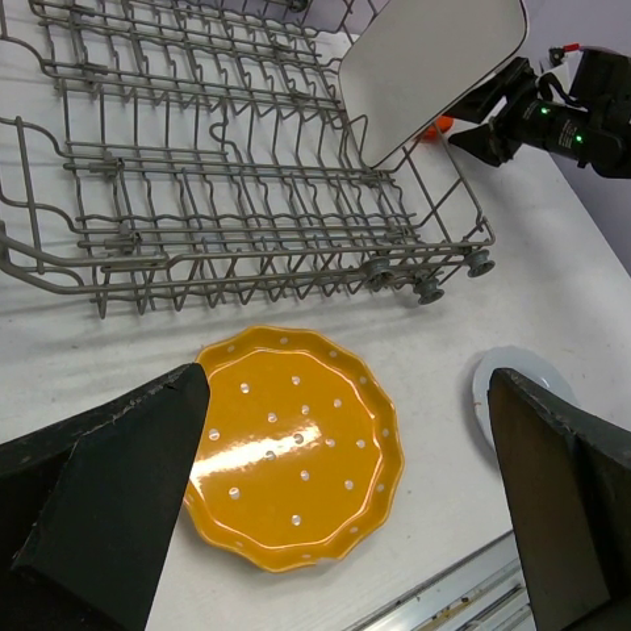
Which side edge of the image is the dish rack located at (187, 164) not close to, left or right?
right

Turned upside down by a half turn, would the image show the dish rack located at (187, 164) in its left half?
no

